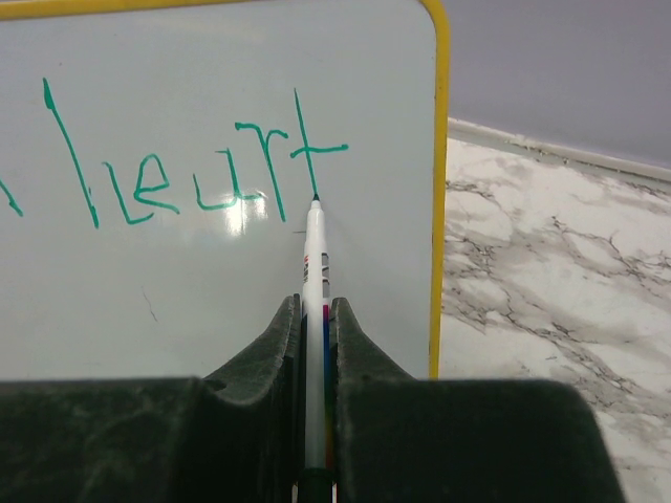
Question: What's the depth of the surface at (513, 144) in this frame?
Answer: About 0.486 metres

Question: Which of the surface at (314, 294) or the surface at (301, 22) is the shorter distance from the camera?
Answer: The surface at (314, 294)

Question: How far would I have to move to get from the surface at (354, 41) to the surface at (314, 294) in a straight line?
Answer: About 0.106 metres

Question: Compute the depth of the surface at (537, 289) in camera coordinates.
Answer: About 0.359 metres

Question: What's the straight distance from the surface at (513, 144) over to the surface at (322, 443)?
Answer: About 0.476 metres

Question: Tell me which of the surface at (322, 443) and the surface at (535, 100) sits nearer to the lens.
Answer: The surface at (322, 443)

